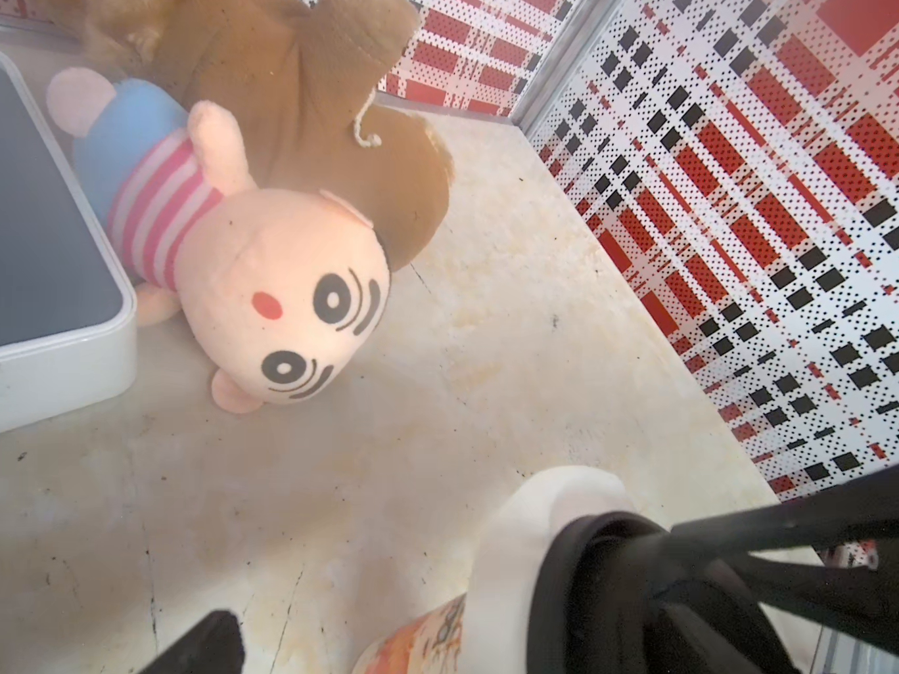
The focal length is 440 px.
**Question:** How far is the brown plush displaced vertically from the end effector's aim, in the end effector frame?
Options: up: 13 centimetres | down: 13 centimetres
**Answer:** up: 13 centimetres

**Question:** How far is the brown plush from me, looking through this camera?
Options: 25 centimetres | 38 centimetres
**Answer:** 25 centimetres

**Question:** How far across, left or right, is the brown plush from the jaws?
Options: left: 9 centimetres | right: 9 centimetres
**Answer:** left: 9 centimetres

